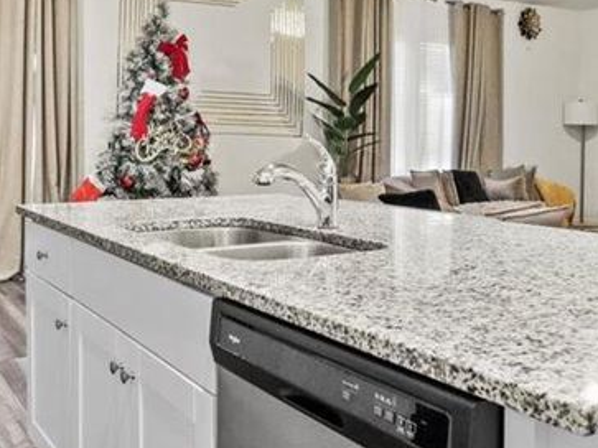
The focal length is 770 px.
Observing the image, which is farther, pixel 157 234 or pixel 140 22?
pixel 140 22

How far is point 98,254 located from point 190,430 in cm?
62

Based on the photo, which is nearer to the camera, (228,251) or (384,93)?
(228,251)

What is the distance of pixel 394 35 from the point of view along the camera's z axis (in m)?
7.27

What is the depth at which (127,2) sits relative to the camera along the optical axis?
582cm

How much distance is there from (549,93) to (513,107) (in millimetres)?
592

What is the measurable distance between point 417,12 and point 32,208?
5.72 m

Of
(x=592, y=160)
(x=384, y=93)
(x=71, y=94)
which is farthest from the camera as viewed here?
(x=592, y=160)

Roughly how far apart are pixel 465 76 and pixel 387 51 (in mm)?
1020

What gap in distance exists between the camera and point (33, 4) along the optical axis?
17.4ft

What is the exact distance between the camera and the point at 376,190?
5.98 m

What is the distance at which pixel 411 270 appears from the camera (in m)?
1.39

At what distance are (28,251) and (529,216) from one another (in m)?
4.95

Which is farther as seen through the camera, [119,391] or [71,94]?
[71,94]

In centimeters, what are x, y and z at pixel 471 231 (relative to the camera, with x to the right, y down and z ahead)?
(44, 1, 201)

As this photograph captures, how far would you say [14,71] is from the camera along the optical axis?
17.4 ft

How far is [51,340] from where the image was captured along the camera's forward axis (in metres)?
2.24

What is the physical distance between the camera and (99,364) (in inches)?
72.5

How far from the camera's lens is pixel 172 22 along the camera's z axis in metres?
6.02

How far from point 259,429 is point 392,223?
3.55ft

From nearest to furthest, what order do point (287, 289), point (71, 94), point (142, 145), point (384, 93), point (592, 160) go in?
point (287, 289) → point (142, 145) → point (71, 94) → point (384, 93) → point (592, 160)

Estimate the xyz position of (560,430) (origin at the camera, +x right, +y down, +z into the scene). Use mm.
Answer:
(248, 193, 775)

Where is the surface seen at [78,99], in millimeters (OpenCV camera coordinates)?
(-1623, -917, 5551)
